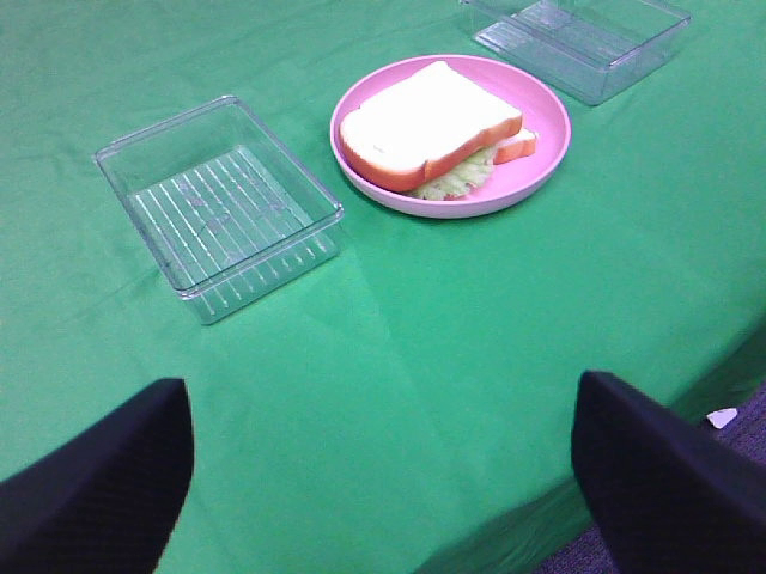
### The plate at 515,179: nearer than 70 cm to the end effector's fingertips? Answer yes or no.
yes

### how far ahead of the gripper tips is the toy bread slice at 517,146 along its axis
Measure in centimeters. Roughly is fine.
Roughly 42 cm.

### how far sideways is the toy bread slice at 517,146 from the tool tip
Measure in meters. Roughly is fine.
My estimate is 0.13 m to the right.

